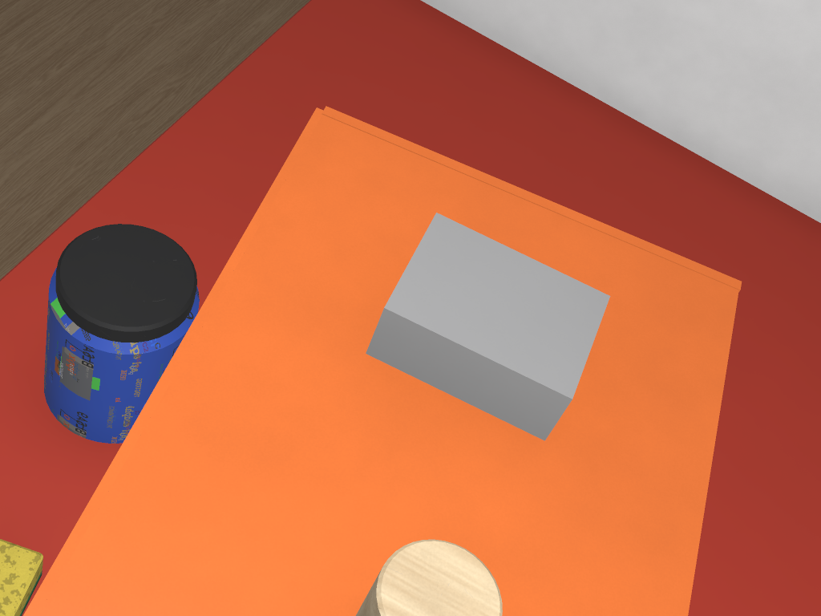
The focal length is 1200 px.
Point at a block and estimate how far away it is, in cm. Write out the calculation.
Pixel: (490, 326)
Edge pixels: (399, 282), (582, 370)
Size in pixels = √((582 - 399)² + (370 - 282)²) = 203 px
True size ≈ 7.6 cm
Depth = focal length × true size / size in pixels = 1200 × 7.6 / 203 = 44.9 cm
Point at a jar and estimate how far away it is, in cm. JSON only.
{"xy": [115, 326], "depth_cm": 69.3}
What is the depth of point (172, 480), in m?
0.409
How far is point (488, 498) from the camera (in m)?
0.439
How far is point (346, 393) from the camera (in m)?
0.451
